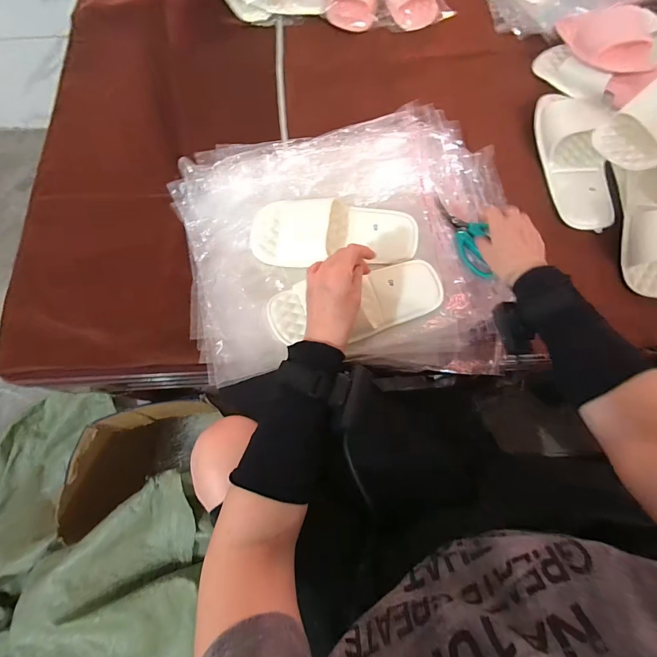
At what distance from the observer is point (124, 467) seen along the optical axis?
0.987 meters

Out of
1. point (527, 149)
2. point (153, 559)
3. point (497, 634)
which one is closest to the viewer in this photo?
point (497, 634)

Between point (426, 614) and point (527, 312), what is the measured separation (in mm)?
344

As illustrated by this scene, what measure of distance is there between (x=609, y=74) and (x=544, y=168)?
18.8 centimetres

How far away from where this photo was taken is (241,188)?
1.789 feet

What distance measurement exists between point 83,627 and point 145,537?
0.174 m

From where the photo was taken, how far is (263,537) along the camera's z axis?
314 mm

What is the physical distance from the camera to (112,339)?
71.7 centimetres

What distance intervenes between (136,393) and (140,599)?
417 mm

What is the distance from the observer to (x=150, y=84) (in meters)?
0.752

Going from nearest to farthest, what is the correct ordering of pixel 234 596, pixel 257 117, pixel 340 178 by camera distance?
1. pixel 234 596
2. pixel 340 178
3. pixel 257 117

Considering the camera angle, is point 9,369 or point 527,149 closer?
point 9,369

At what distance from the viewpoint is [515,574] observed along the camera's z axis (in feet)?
0.878

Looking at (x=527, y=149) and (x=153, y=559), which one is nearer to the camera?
(x=527, y=149)

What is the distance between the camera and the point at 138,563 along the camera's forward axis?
74.8 cm

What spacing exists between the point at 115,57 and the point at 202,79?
0.224 m

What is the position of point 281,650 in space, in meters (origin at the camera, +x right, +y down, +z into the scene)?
(-0.033, 0.229, 0.252)

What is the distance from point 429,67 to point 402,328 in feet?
1.789

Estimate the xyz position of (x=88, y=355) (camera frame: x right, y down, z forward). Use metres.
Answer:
(-0.457, 0.052, 0.676)

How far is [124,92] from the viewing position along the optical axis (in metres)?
0.730

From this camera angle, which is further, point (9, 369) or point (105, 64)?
point (105, 64)

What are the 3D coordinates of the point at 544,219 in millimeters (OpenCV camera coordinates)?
(352, -177, 576)

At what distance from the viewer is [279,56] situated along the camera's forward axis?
2.289 feet
